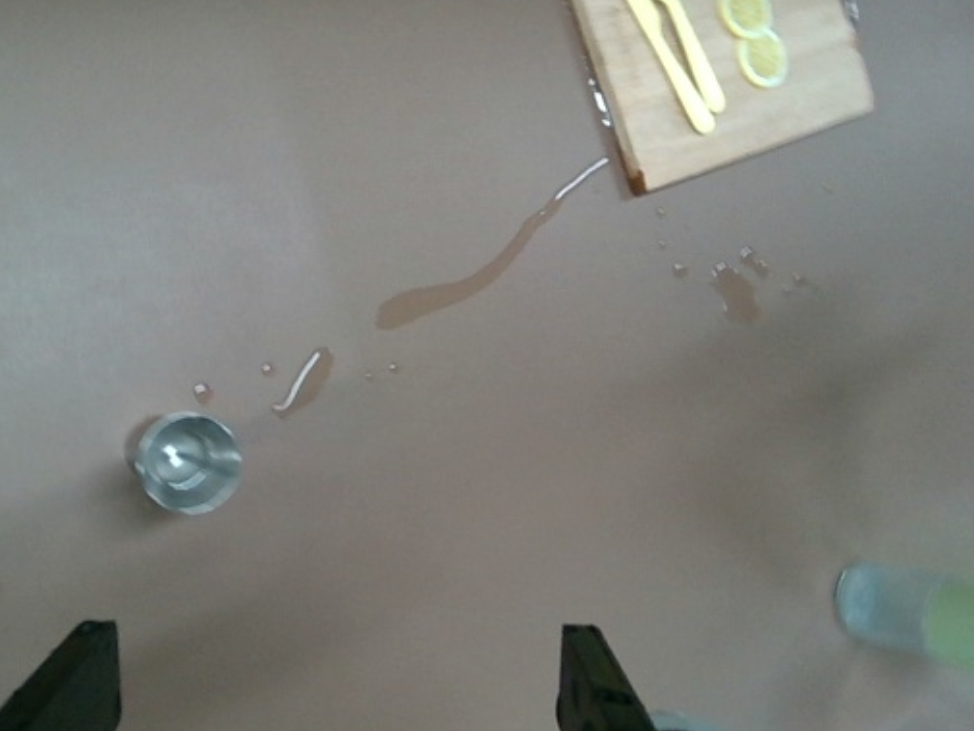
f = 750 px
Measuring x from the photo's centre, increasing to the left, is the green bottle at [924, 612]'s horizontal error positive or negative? negative
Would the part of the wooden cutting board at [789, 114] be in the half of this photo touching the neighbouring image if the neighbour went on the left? no
